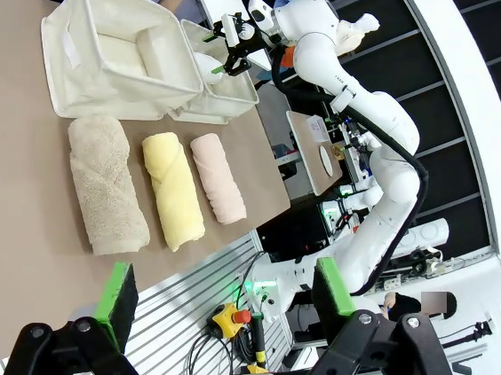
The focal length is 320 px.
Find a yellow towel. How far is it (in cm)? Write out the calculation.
Pixel: (164, 158)
Edge pixels: (158, 133), (187, 240)
Size in the image = √((187 - 158)² + (240 - 133)²) = 111 px
Actual size ≈ 20.5 cm
Depth = focal length · actual size / size in the image = 320 · 20.5 / 111 = 59.1 cm
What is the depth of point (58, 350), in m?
0.085
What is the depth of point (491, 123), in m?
3.069
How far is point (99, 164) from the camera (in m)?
0.435
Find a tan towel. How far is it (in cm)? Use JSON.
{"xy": [115, 222], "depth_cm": 42.2}
